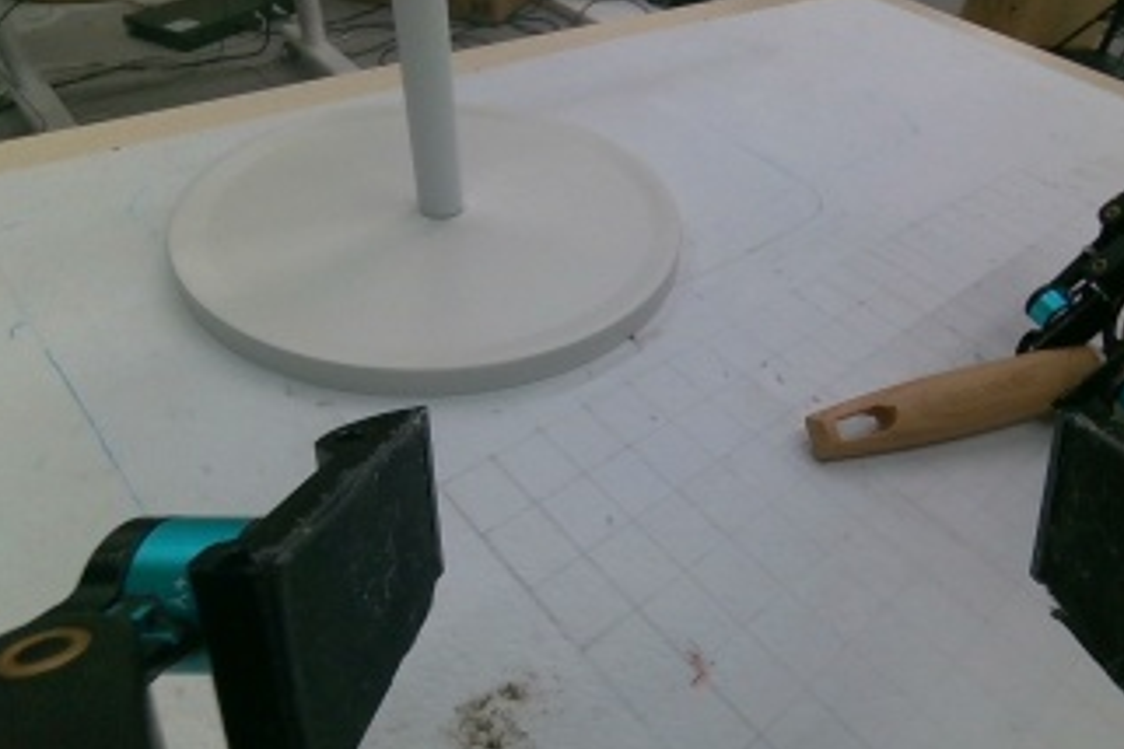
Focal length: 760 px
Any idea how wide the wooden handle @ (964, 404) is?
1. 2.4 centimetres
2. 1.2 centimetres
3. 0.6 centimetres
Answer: 1. 2.4 centimetres
